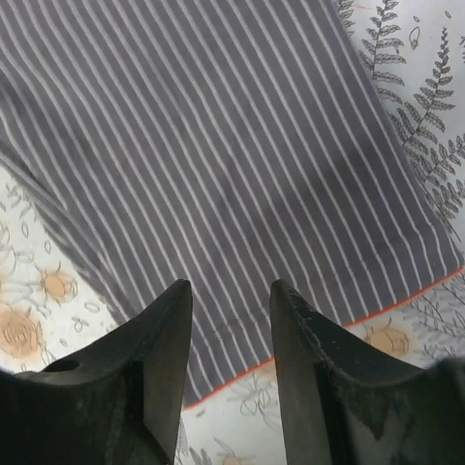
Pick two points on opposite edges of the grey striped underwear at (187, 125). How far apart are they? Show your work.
True size: about 17.6 cm
Endpoints: (35, 203), (349, 43)
Size in pixels = sqrt((349 - 35)^2 + (203 - 43)^2) = 352 px
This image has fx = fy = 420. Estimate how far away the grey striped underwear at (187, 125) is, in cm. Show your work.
Depth = focal length * true size / size in pixels = 420 * 17.6 / 352 = 21.0 cm
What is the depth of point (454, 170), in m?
0.19
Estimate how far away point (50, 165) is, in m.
0.22
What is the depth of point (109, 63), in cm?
20.6
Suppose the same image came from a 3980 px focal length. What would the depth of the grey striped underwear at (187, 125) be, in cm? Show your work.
Depth = focal length * true size / size in pixels = 3980 * 17.6 / 352 = 199.0 cm
